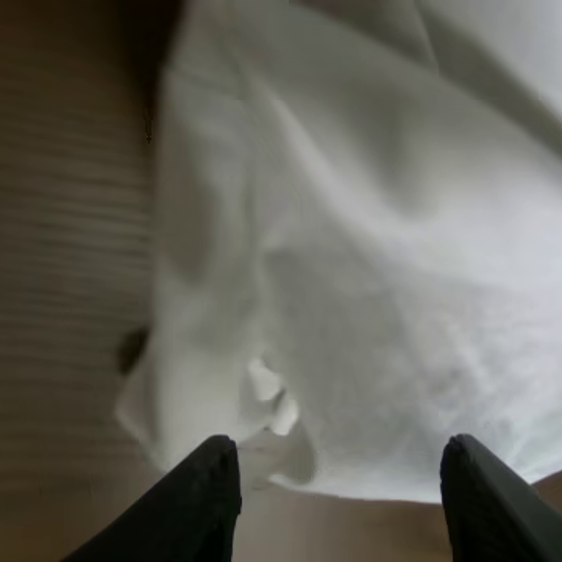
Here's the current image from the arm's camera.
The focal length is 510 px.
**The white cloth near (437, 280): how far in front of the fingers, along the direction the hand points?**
83 mm.

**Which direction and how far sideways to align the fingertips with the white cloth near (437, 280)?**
Right by 32 mm.

